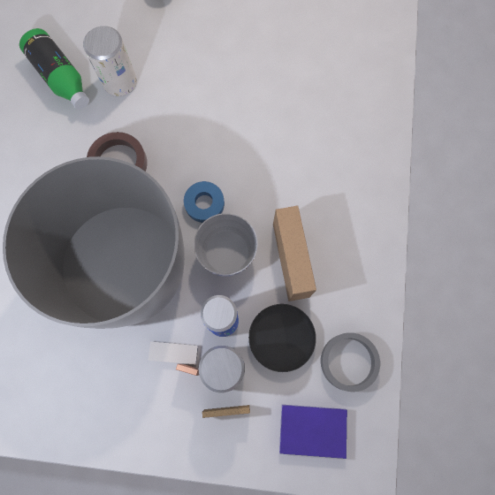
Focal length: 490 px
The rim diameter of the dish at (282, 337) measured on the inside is 11.0 centimeters.
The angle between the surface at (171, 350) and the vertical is 90°.
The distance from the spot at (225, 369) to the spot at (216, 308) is 8.6 centimeters.
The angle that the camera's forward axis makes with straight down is 14°.
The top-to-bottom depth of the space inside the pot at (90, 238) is 17.8 centimeters.
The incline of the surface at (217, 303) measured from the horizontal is 0°.
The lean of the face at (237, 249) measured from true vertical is 90°.
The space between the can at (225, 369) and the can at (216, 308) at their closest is 1.9 centimeters.
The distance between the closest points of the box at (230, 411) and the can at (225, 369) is 2.8 centimeters.
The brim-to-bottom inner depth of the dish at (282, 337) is 1.4 centimeters.
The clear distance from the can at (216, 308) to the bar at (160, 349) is 3.2 centimeters.
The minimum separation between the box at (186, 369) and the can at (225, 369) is 0.6 centimeters.
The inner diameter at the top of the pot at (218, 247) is 10.1 centimeters.
